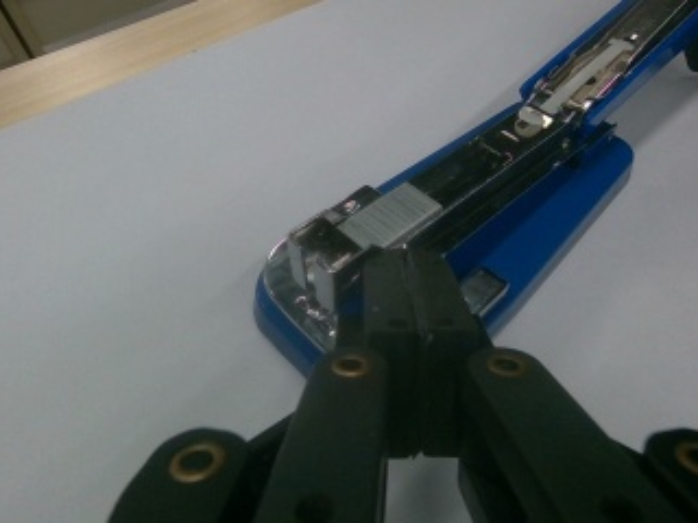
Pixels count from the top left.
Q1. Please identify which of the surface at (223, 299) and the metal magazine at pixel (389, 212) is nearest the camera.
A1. the metal magazine at pixel (389, 212)

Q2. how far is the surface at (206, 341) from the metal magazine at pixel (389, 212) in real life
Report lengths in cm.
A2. ~6.4 cm

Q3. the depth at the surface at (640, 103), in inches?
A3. ~7.5 in

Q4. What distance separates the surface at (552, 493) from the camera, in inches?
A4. ~1.9 in

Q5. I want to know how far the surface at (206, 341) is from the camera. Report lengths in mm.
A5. ~130 mm

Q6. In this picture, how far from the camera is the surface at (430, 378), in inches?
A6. ~2.9 in

